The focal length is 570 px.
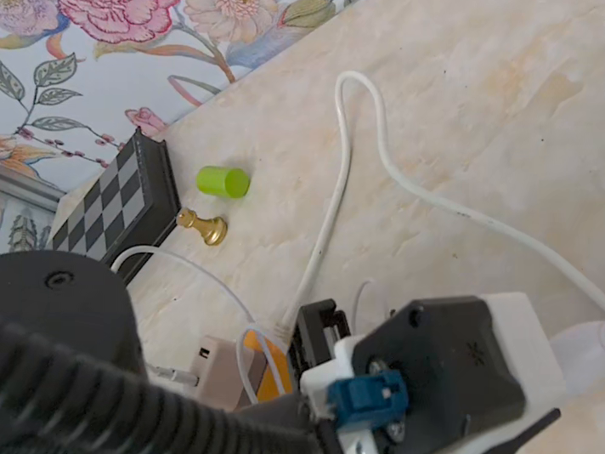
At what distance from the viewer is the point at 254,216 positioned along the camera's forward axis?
0.586 meters

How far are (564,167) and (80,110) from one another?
26.89 inches

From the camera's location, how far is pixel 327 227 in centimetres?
49.0

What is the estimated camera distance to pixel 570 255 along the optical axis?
12.72 inches

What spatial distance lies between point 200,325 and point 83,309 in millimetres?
449

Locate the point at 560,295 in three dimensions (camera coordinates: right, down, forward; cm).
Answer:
(15.5, 3.8, 31.9)

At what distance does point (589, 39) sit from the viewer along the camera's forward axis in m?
0.364

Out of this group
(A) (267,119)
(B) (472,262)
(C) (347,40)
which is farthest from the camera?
(A) (267,119)

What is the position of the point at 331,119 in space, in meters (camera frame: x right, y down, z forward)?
(0.032, -0.098, 0.551)

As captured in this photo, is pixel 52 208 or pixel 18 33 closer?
pixel 18 33

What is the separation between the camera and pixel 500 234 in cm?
36.6

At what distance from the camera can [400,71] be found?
50.2 cm

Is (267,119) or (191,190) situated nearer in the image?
(267,119)

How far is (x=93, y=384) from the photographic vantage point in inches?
3.65

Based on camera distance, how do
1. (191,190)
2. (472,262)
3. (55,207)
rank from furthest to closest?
(55,207)
(191,190)
(472,262)

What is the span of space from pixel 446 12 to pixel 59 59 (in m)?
0.500

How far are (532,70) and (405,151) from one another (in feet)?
0.387

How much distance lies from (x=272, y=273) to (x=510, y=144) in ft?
0.803

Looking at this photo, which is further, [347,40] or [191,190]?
[191,190]

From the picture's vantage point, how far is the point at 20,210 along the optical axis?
3.359 ft

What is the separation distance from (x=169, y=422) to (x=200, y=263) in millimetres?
533

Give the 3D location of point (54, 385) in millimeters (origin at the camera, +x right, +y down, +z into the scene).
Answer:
(-34, 21, 90)

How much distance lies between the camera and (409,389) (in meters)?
0.156
